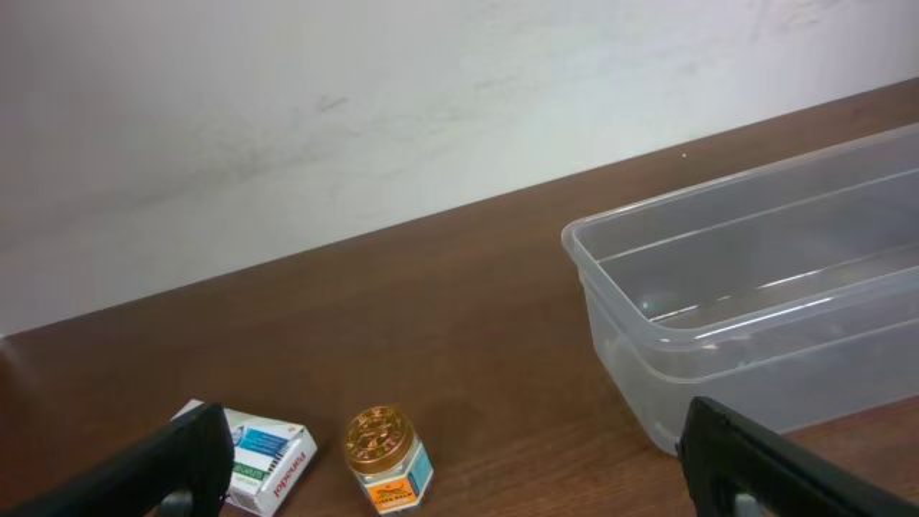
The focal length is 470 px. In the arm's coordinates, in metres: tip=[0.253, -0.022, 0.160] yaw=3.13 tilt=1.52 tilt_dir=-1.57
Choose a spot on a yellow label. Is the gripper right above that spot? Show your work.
Yellow label: pixel (394, 494)
Going straight down, the gripper lands: below the image
Error right in the image: about -0.074 m
Error up in the image: about 0.097 m
Image right, in the arm's axes = (cos(yaw), sin(yaw)) = (cos(3.13), sin(3.13)) = (-1.000, 0.012)
Image up, in the arm's axes = (-sin(yaw), cos(yaw)) = (-0.012, -1.000)
Move = error right * image right + error up * image up = -0.074 * (-1.000, 0.012) + 0.097 * (-0.012, -1.000) = (0.073, -0.098) m
New position = tip + move = (0.253, -0.022) + (0.073, -0.098) = (0.326, -0.120) m
Distance to move = sqrt(0.073^2 + (-0.098)^2) = 0.122 m
Lined up (within 0.02 m)? 0.122 >= 0.02, so no
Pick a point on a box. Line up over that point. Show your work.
Box: pixel (273, 443)
Going straight down, the gripper lands: below the image
Error right in the image: about -0.159 m
Error up in the image: about 0.138 m
Image right, in the arm's axes = (cos(yaw), sin(yaw)) = (cos(3.13), sin(3.13)) = (-1.000, 0.012)
Image up, in the arm's axes = (-sin(yaw), cos(yaw)) = (-0.012, -1.000)
Move = error right * image right + error up * image up = -0.159 * (-1.000, 0.012) + 0.138 * (-0.012, -1.000) = (0.157, -0.140) m
New position = tip + move = (0.253, -0.022) + (0.157, -0.140) = (0.410, -0.162) m
Distance to move = sqrt(0.157^2 + (-0.140)^2) = 0.210 m
Lined up before moving (within 0.02 m)? 0.210 >= 0.02, so no
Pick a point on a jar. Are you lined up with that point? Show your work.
Jar: pixel (384, 450)
Going straight down, the gripper lands: below the image
Error right in the image: about -0.071 m
Error up in the image: about 0.102 m
Image right, in the arm's axes = (cos(yaw), sin(yaw)) = (cos(3.13), sin(3.13)) = (-1.000, 0.012)
Image up, in the arm's axes = (-sin(yaw), cos(yaw)) = (-0.012, -1.000)
Move = error right * image right + error up * image up = -0.071 * (-1.000, 0.012) + 0.102 * (-0.012, -1.000) = (0.070, -0.103) m
New position = tip + move = (0.253, -0.022) + (0.070, -0.103) = (0.323, -0.125) m
Distance to move = sqrt(0.070^2 + (-0.103)^2) = 0.125 m
Lined up (within 0.02 m)? 0.125 >= 0.02, so no
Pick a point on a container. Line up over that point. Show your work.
Container: pixel (748, 272)
Going straight down, the gripper lands: below the image
Error right in the image: about 0.187 m
Error up in the image: about 0.233 m
Image right, in the arm's axes = (cos(yaw), sin(yaw)) = (cos(3.13), sin(3.13)) = (-1.000, 0.012)
Image up, in the arm's axes = (-sin(yaw), cos(yaw)) = (-0.012, -1.000)
Move = error right * image right + error up * image up = 0.187 * (-1.000, 0.012) + 0.233 * (-0.012, -1.000) = (-0.190, -0.231) m
New position = tip + move = (0.253, -0.022) + (-0.190, -0.231) = (0.063, -0.253) m
Distance to move = sqrt((-0.190)^2 + (-0.231)^2) = 0.299 m
Lined up before moving (within 0.02 m)? 0.299 >= 0.02, so no
